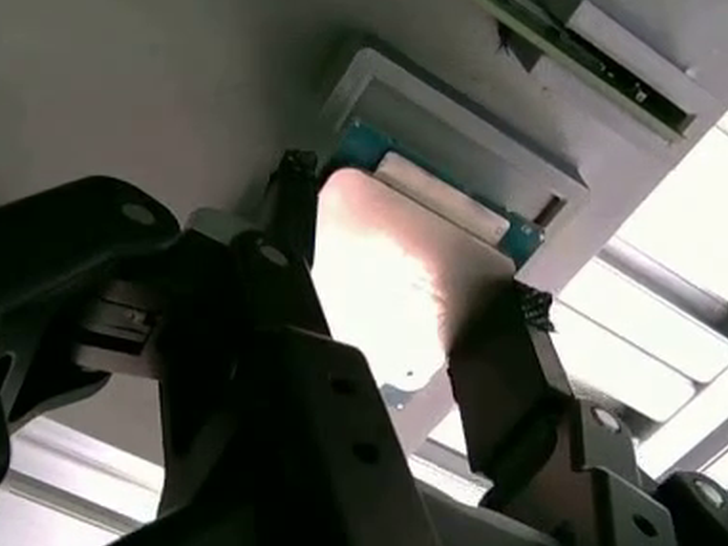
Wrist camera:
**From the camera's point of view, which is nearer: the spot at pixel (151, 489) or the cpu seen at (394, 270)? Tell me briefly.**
The cpu seen at (394, 270) sits closer.

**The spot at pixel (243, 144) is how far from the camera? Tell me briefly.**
Depth: 16.7 centimeters.

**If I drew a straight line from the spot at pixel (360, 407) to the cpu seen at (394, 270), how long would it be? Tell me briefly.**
approx 6.6 centimeters

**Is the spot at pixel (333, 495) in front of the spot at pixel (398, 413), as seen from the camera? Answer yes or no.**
yes

